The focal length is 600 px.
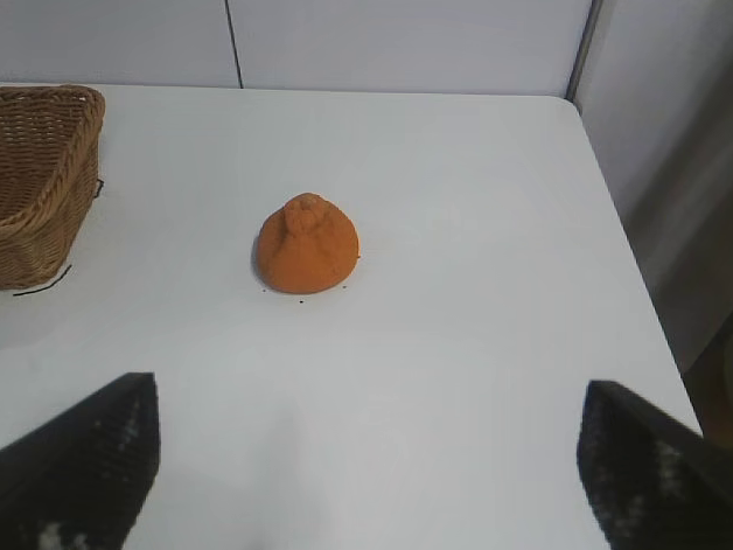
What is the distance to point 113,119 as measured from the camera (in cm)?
67.2

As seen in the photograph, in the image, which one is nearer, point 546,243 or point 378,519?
point 378,519

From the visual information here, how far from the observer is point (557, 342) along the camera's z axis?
0.44 meters

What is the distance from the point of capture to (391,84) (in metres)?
0.70

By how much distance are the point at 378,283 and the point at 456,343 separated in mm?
84

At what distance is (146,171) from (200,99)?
0.475ft

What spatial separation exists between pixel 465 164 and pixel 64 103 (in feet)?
1.24

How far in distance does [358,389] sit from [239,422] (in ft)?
0.27

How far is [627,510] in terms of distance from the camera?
10.4cm

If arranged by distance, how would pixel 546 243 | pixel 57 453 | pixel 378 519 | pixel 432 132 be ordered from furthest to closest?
pixel 432 132
pixel 546 243
pixel 378 519
pixel 57 453

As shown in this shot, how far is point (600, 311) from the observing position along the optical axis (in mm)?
457

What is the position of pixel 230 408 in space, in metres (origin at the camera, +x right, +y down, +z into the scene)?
(-0.091, 0.089, 0.406)

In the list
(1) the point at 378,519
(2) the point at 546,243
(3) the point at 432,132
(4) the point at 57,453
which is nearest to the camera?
(4) the point at 57,453

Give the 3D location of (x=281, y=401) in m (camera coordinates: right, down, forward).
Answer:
(-0.057, 0.086, 0.410)

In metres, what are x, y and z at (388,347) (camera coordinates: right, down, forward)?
(0.016, 0.053, 0.438)

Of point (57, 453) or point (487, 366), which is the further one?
point (487, 366)

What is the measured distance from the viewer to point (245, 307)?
1.536 ft

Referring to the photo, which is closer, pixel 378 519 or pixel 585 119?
pixel 378 519

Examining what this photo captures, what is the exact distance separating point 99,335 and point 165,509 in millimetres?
153

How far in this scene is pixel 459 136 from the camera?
63.3cm

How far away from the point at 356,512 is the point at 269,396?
100 mm

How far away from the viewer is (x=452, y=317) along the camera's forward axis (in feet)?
1.50

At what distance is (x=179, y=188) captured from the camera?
0.58 meters
